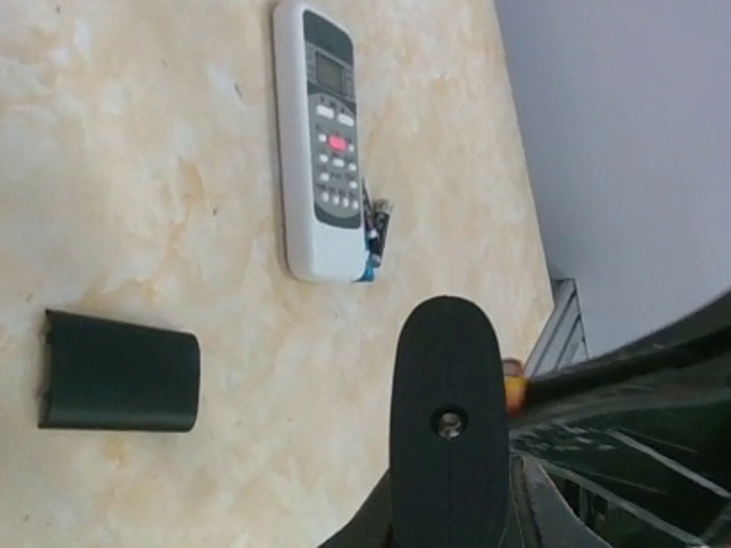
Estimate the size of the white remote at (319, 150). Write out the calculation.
Actual size ≈ 13.3 cm
Edge pixels: (310, 6), (328, 280)
Size in the image = √((328 − 310)² + (280 − 6)²) = 275 px
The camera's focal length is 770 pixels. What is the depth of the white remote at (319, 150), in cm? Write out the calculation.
Distance = focal length × actual size / size in the image = 770 × 13.3 / 275 = 37.2 cm
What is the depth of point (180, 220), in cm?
31.0
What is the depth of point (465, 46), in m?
0.588
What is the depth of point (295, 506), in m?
0.377
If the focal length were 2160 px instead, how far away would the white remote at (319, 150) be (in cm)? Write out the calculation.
Distance = focal length × actual size / size in the image = 2160 × 13.3 / 275 = 104.5 cm
